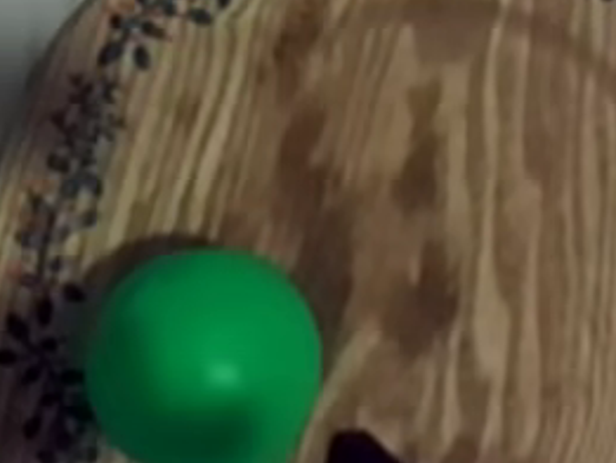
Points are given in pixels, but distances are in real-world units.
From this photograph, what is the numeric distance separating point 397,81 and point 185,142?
0.255 feet

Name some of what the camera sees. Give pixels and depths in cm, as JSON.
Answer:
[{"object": "pear", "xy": [204, 357], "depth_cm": 25.7}, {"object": "wooden board", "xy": [520, 199], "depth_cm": 32.5}]

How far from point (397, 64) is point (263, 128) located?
5.4cm

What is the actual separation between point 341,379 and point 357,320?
2.1 cm

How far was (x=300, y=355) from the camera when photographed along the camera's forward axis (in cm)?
27.1

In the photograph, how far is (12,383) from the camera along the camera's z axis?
0.280 m

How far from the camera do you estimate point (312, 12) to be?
0.306 m

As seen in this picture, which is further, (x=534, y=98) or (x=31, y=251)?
(x=534, y=98)

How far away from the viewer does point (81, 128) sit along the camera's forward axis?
286 mm

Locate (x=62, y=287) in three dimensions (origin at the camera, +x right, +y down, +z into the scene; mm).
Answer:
(-78, 18, 284)

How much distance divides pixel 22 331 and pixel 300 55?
0.426 feet

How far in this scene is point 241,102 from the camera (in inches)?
11.81

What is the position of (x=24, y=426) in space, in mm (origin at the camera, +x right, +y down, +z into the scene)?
(-90, 64, 282)

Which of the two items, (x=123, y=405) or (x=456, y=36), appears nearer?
(x=123, y=405)

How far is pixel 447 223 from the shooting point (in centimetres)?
31.8

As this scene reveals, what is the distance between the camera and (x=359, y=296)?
0.311 metres

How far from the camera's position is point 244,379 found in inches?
10.25
